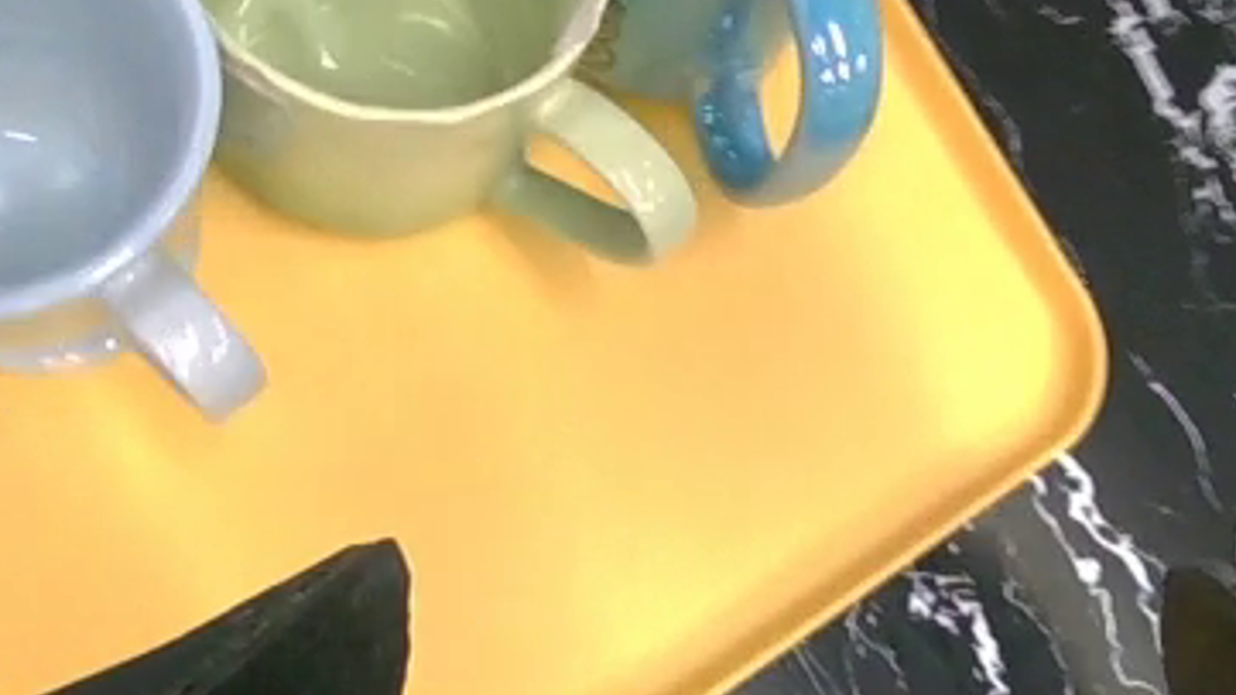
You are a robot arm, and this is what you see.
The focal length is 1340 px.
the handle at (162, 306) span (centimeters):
2.9
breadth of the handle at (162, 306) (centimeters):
1.4
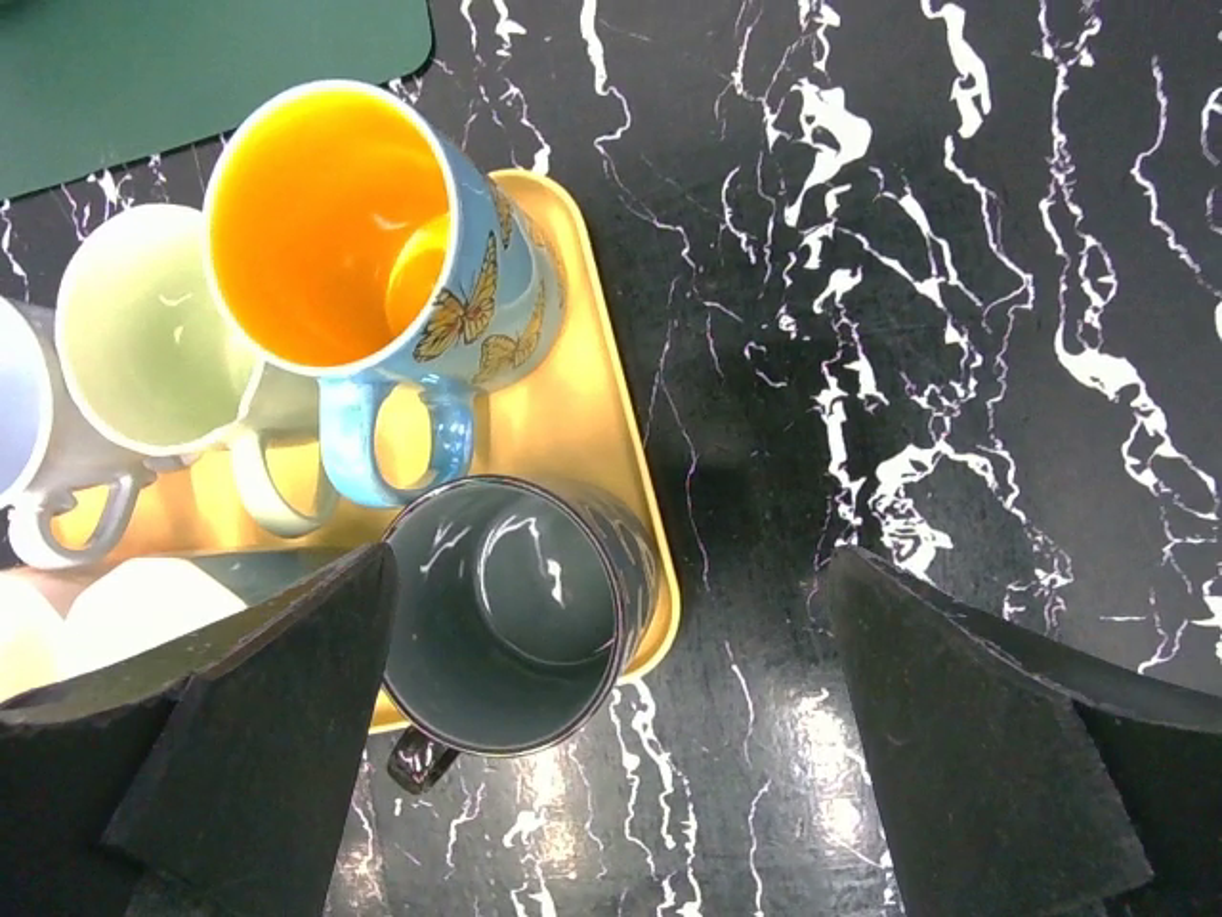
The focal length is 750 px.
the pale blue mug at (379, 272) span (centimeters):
13.2
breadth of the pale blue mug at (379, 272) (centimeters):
9.1
